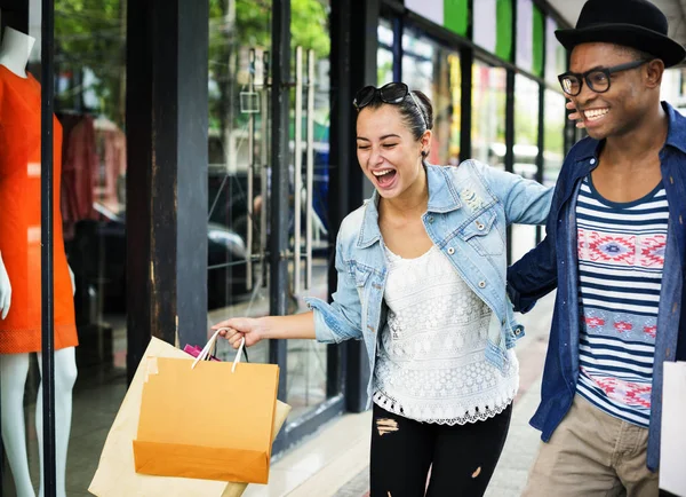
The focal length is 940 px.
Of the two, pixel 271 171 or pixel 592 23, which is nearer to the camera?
pixel 592 23

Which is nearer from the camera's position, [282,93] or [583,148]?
[583,148]

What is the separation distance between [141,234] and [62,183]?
3.99 meters

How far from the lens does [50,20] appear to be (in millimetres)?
3576

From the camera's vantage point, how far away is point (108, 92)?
13.0 meters

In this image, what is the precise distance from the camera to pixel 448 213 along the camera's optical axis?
9.62 ft

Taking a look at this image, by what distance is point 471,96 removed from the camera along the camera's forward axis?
30.7 ft

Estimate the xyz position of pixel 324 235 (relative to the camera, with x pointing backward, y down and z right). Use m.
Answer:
(-6.39, -0.09, -0.13)

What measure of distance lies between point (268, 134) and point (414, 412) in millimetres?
2984

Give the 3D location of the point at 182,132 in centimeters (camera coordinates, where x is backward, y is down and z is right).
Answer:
(-420, -52, -72)

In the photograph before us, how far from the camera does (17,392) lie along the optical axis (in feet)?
11.8

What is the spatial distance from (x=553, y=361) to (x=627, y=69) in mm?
800

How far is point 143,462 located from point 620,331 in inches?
52.8

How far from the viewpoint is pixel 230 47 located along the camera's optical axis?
5.77m

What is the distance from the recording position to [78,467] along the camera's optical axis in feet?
13.7

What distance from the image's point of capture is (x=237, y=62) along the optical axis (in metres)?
5.54

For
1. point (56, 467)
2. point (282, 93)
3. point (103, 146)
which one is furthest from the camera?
point (103, 146)

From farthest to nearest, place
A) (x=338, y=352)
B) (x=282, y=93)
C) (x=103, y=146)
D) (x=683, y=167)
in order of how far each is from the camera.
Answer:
(x=103, y=146)
(x=338, y=352)
(x=282, y=93)
(x=683, y=167)

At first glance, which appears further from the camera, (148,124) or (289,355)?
(289,355)

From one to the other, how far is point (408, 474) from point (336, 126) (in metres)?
3.83

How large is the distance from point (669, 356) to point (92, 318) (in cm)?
797

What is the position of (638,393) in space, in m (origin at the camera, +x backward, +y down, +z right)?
(-2.35, 0.36, 0.74)

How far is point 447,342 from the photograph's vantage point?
284 cm
